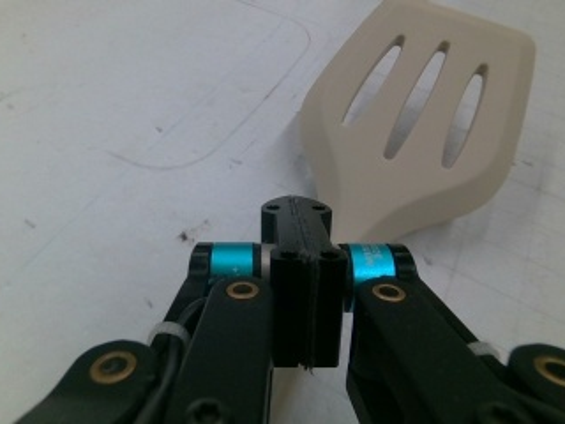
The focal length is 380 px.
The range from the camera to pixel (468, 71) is 152 mm.
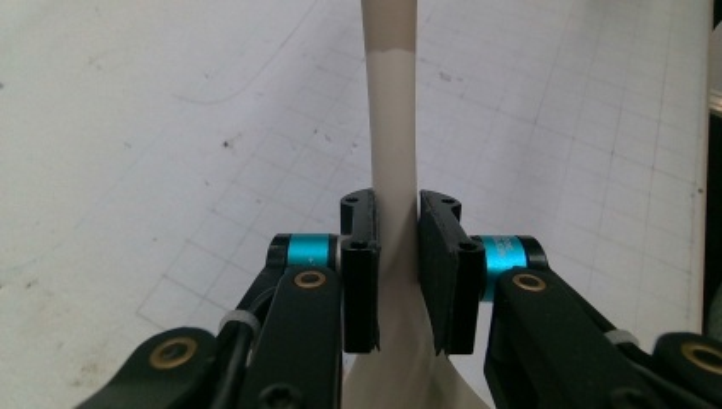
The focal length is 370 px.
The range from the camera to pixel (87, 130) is 216 mm.
